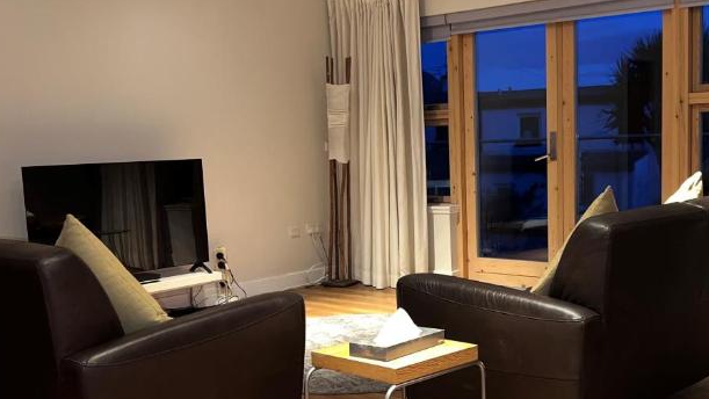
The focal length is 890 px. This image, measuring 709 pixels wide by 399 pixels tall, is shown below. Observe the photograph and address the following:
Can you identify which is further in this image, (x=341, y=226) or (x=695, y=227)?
(x=341, y=226)

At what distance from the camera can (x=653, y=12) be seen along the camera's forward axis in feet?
19.7

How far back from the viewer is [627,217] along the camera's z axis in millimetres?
3128

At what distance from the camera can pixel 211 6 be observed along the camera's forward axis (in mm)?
6748

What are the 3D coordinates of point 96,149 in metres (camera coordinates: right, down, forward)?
(-1.70, -0.33, 6.07)

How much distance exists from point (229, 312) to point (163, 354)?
0.90 ft

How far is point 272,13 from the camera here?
283 inches

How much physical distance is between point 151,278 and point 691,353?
11.8 ft

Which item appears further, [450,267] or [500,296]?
[450,267]

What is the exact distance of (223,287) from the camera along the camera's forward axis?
6513 millimetres

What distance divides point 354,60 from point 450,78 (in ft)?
2.79

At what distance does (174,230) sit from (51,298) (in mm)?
3492

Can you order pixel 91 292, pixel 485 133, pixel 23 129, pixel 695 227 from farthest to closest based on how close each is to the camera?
pixel 485 133, pixel 23 129, pixel 695 227, pixel 91 292

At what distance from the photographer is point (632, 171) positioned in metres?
6.29

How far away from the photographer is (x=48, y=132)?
229 inches

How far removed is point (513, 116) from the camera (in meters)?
6.87

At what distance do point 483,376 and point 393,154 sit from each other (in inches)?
164

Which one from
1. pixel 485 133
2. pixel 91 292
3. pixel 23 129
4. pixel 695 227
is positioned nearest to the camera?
pixel 91 292

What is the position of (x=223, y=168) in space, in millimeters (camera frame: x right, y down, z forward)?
(-985, -229, 6852)

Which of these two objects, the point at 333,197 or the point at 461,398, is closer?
the point at 461,398

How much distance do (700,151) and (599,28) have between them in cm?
117

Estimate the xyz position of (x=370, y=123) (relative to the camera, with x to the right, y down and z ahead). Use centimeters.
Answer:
(14, -62, 731)

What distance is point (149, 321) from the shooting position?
3012mm
